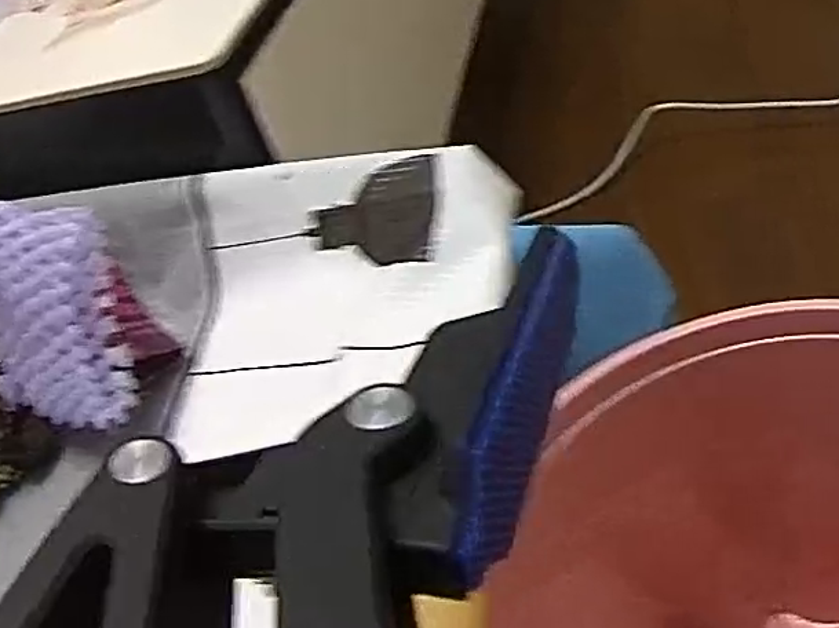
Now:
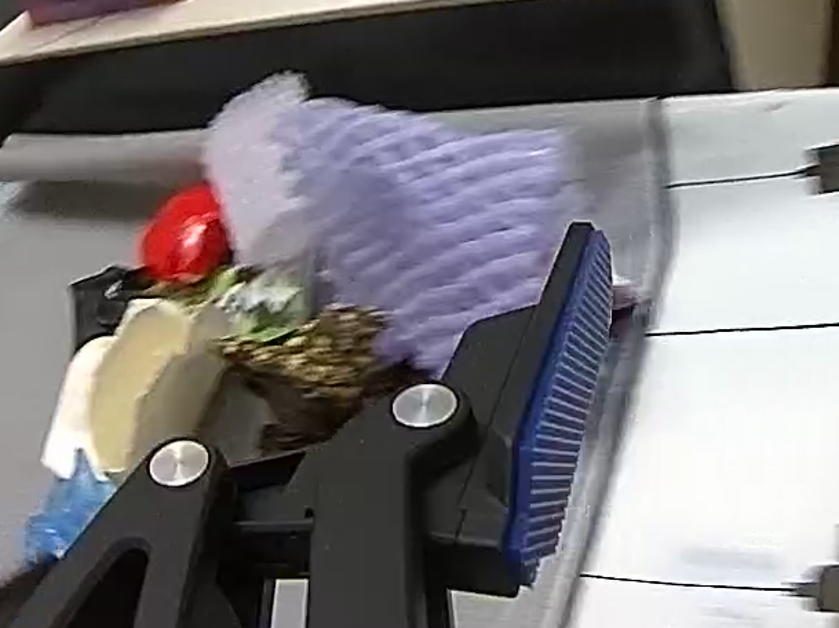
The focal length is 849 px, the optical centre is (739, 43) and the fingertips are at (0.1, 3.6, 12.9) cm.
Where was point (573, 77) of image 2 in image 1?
[147, 158]
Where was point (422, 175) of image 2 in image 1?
[0, 247]
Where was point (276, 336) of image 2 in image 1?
out of view
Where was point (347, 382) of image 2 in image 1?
out of view
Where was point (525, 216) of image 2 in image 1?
[63, 277]
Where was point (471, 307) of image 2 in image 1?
[41, 351]
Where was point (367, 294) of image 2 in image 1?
out of view
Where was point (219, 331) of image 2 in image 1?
out of view
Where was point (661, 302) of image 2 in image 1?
[204, 347]
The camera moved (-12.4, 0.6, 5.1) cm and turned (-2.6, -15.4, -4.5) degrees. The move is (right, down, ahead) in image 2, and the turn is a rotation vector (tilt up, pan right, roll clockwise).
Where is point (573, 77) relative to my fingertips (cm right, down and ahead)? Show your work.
In image 1: (147, 158)
Lens distortion: too large to triangulate
Depth by eye ~ 34.8 cm
Right of the camera = (x - centre x) * depth / focal length = (573 - 739) * 34.8 / 849 = -6.8 cm
Down from the camera = (y - centre y) * depth / focal length = (77 - 43) * 34.8 / 849 = 1.4 cm
Offset = (right, down, depth) - fingertips = (-6.8, 1.4, 34.8) - (0.1, 3.6, 12.9) = (-6.9, -2.2, 21.9) cm
Would the fingertips close on that exact spot? no
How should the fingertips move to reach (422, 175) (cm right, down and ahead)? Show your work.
In image 1: (0, 247)
Lens distortion: too large to triangulate
Depth by eye ~ 25.1 cm
Right of the camera ~ -9.9 cm
Down from the camera ~ 4.2 cm
Offset = (right, down, depth) - fingertips = (-9.9, 4.2, 25.1) - (0.1, 3.6, 12.9) = (-10.0, 0.6, 12.2) cm
Would the fingertips close on that exact spot? no
